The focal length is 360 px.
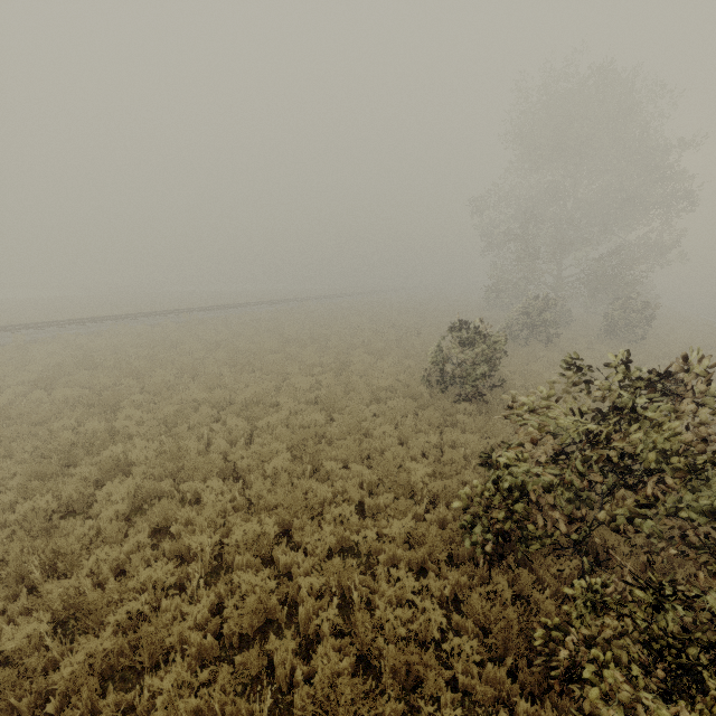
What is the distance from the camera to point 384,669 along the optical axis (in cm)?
441

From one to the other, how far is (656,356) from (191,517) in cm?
2174

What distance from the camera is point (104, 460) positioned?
303 inches

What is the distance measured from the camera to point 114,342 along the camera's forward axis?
18812 millimetres

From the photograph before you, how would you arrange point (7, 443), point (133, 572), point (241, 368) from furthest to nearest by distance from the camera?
point (241, 368)
point (7, 443)
point (133, 572)

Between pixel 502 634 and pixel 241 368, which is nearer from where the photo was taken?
pixel 502 634

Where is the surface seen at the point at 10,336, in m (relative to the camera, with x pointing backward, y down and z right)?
(-20.22, -1.23, -19.62)

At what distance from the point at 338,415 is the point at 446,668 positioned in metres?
6.94

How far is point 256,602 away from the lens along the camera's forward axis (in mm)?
4754

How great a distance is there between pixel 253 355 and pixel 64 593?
44.9ft

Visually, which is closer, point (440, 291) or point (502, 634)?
point (502, 634)

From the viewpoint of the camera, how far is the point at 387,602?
16.8 feet

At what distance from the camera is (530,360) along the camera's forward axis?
17438mm

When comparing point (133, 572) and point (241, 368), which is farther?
point (241, 368)

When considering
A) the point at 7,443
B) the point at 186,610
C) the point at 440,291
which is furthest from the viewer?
the point at 440,291

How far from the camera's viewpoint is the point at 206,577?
565cm

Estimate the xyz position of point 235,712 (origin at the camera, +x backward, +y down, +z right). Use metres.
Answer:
(-3.89, 3.85, -1.33)

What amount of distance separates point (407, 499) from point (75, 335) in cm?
2318

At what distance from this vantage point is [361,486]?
786cm

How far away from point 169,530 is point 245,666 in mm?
3137

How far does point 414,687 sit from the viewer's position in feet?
13.9

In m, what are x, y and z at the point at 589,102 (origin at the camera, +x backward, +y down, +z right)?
(-25.02, -17.86, 16.14)

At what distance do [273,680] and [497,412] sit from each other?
8.76m
